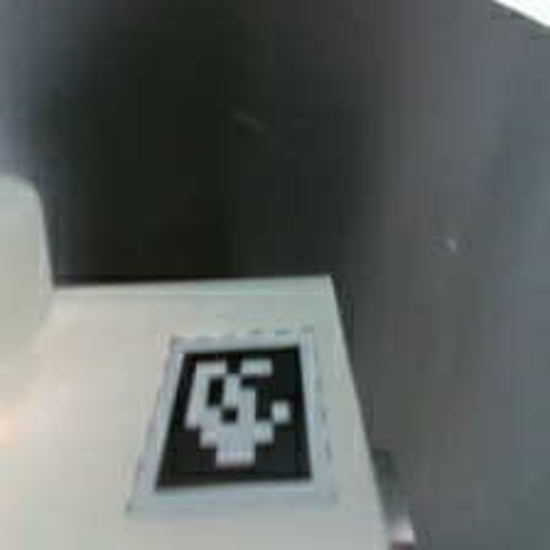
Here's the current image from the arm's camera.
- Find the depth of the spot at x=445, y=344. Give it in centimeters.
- That's 13.3 centimeters.
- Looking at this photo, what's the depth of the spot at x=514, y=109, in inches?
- Maybe 4.6 inches.
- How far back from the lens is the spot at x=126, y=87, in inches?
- 4.3 inches.
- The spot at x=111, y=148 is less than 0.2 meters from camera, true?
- Yes
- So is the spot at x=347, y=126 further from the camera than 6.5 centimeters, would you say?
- Yes
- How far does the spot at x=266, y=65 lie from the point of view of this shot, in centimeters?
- About 11.0 centimeters from the camera.
